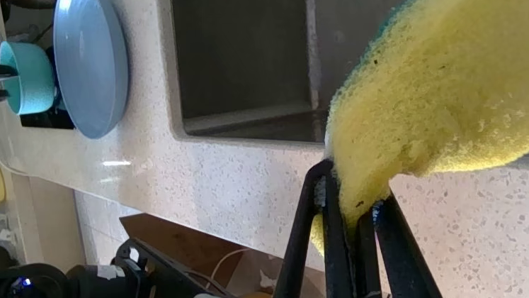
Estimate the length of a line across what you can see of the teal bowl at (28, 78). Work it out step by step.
True size ~ 10.5 cm
Edge pixels: (21, 43), (35, 113)
Size in pixels = sqrt((35 - 21)**2 + (113 - 43)**2) = 71 px
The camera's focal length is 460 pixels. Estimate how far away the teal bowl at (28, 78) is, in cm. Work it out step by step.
Depth = focal length * true size / size in pixels = 460 * 10.5 / 71 = 68.0 cm
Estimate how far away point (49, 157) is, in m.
0.844
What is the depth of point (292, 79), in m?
0.623
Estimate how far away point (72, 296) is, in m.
0.577
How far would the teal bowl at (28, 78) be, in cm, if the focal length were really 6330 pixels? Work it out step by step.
Depth = focal length * true size / size in pixels = 6330 * 10.5 / 71 = 936.1 cm
